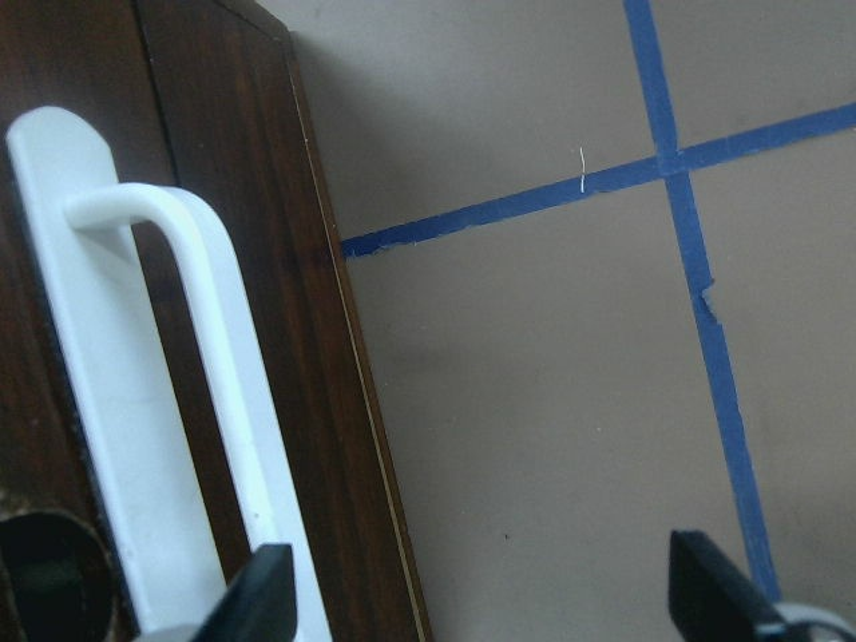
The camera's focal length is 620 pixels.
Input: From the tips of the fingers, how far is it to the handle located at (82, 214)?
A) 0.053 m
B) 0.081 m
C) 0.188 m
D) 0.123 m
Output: D
